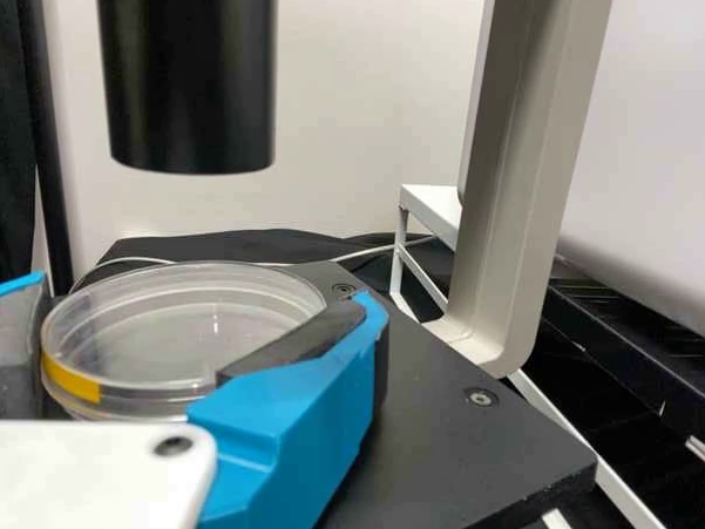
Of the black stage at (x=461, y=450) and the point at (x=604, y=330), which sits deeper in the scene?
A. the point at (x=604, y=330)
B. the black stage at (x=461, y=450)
A. the point at (x=604, y=330)
